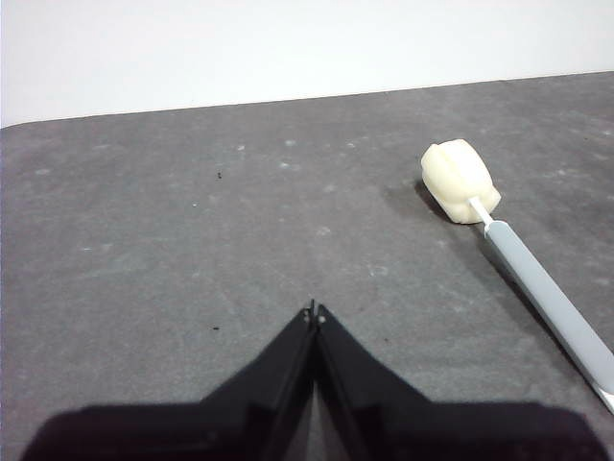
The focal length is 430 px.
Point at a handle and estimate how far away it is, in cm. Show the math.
Position in the image: (585, 346)
Edge pixels: (541, 315), (566, 296)
Span in pixels = sqrt((566 - 541)^2 + (315 - 296)^2) = 31 px
Real span ≈ 2.0 cm
Distance = focal length * real span / span in pixels = 430 * 2.0 / 31 = 27.7 cm
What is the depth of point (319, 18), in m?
0.661
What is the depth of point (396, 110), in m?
0.665
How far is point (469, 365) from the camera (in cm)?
26.0
